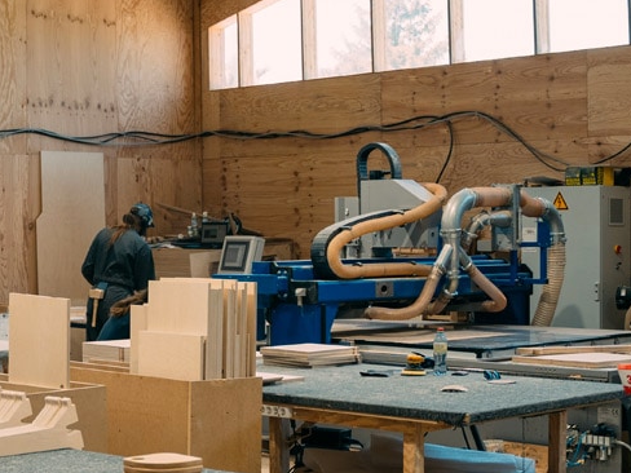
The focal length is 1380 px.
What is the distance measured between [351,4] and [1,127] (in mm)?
2905

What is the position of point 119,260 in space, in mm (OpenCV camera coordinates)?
(-1181, 144, 8280)

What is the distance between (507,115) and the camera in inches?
400

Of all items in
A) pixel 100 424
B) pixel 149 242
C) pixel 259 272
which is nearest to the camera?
pixel 100 424

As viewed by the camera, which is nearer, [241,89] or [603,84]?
[603,84]

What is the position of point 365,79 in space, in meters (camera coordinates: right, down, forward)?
(0.38, -1.22, 10.83)

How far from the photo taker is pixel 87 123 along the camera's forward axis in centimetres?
1114

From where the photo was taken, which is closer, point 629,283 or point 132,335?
point 132,335

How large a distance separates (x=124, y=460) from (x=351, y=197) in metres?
7.67

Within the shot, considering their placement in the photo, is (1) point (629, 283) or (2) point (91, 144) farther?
(2) point (91, 144)

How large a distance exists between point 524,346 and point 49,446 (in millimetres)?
3452

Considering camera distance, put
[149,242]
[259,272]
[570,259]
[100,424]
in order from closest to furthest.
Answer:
1. [100,424]
2. [259,272]
3. [570,259]
4. [149,242]

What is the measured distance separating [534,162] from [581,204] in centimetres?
87

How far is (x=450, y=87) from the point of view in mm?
10393

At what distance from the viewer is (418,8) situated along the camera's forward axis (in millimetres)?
10617

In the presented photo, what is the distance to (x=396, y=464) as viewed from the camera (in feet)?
16.3

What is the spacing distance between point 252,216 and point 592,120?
315cm

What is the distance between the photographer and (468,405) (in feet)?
14.5

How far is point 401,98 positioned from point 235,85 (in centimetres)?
181

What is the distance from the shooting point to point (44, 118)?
1083cm

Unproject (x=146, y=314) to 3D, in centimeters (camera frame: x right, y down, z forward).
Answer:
(-56, 26, 454)

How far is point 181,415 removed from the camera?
166 inches

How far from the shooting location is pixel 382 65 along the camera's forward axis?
10861 mm
